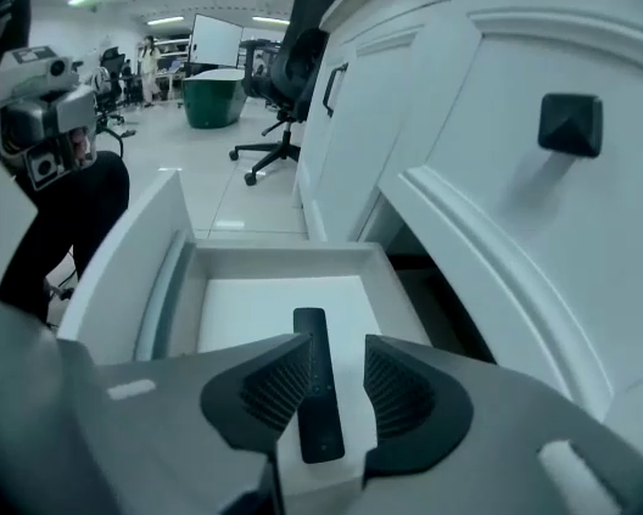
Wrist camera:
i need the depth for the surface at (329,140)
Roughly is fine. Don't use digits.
thirty-seven centimetres

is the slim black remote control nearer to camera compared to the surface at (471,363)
no

